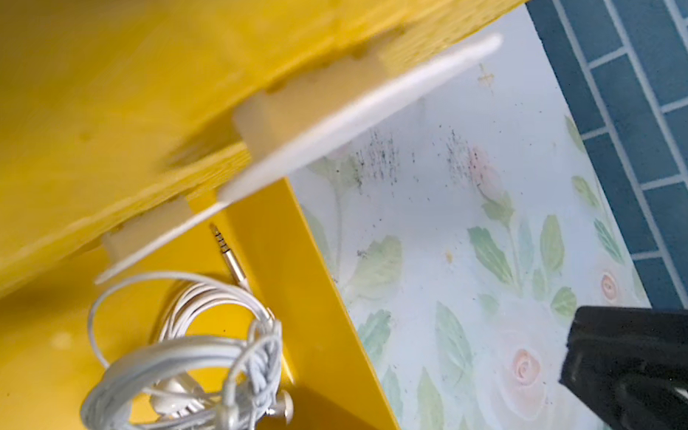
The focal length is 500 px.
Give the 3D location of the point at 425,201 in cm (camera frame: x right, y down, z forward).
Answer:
(5.3, -1.0, 38.3)

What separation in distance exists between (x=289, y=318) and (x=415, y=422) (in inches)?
5.06

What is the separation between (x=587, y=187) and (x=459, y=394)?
271mm

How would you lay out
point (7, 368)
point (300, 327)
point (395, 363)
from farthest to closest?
point (395, 363) → point (300, 327) → point (7, 368)

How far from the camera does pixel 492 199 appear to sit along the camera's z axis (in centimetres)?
43.6

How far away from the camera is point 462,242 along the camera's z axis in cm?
40.1

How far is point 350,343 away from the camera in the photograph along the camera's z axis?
0.766 ft

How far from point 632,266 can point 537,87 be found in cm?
18.4

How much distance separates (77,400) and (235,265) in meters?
0.092

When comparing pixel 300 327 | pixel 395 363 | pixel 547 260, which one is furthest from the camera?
pixel 547 260

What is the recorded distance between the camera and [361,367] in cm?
23.5

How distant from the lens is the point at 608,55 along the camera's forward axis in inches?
22.87

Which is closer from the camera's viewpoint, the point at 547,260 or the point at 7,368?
the point at 7,368

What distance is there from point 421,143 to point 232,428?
0.319m

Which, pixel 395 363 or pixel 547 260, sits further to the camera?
pixel 547 260

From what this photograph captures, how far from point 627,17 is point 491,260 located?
311 mm

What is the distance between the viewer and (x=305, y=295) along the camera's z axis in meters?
0.239

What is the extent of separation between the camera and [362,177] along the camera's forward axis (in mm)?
346

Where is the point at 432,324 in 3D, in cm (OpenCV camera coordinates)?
(5.3, 6.7, 36.3)

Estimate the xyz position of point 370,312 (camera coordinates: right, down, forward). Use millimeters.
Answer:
(12, 56, 328)

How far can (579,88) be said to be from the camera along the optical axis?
1.987ft

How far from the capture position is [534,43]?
0.546 m
